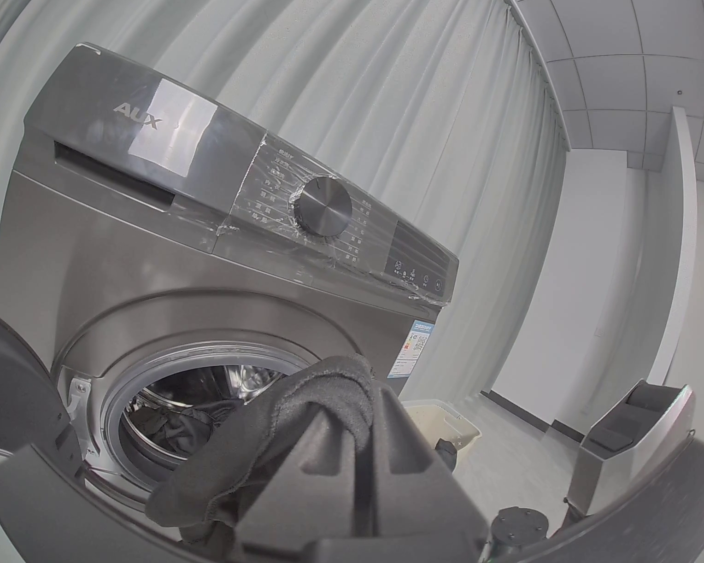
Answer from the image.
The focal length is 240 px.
Is the spot at column 385, row 180 nearer the camera than the spot at column 357, row 248 is? Return JSON. Answer: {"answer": false}
farther from camera: the spot at column 413, row 53 than the spot at column 478, row 103? Return JSON. Answer: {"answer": false}
Depth-wise, the spot at column 545, row 330 or the spot at column 479, row 235: which comes first? Return JSON. Answer: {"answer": "spot at column 479, row 235"}
Estimate how far from the lens the spot at column 465, row 292 is. Use cm. Roughly is fine. Return JSON. Answer: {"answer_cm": 127}
